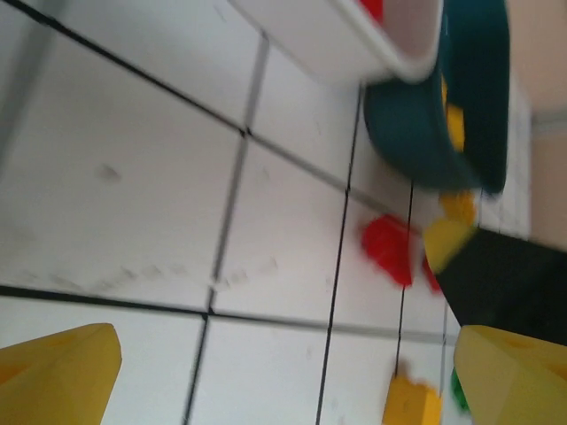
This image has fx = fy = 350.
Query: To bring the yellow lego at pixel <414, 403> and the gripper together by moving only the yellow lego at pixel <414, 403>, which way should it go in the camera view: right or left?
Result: left
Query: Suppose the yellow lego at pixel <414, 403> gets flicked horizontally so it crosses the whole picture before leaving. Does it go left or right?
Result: left
